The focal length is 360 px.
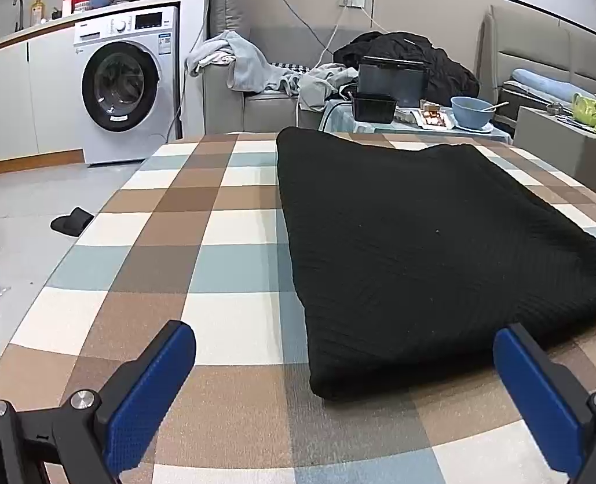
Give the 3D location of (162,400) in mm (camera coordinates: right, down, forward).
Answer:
(-40, 45, 90)

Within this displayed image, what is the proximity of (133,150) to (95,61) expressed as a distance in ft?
2.179

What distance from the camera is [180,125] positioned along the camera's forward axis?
2.083 meters

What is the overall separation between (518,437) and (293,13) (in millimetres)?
2966

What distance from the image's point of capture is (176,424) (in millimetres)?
167

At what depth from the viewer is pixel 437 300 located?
215mm

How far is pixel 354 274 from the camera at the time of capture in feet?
0.790

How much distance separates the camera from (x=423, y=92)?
1.354 metres

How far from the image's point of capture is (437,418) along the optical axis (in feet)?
0.554

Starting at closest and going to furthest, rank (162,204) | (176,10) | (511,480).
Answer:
(511,480), (162,204), (176,10)

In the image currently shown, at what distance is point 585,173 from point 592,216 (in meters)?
0.482

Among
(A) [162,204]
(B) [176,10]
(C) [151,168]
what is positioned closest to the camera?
(A) [162,204]

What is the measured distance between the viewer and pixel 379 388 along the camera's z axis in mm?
189

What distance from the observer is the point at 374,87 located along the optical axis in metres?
1.359

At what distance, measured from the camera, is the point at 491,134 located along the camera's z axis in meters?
1.192

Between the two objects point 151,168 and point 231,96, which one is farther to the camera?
point 231,96

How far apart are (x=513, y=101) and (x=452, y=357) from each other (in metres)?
3.255

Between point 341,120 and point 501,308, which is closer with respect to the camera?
point 501,308

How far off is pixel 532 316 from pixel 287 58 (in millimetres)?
2699

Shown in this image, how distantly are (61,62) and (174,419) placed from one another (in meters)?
2.659

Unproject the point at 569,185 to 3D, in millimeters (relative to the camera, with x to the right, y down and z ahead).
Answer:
(453, -92, 466)

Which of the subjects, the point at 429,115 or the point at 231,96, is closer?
the point at 429,115

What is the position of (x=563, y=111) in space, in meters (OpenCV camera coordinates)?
(0.941, -0.466, 0.949)
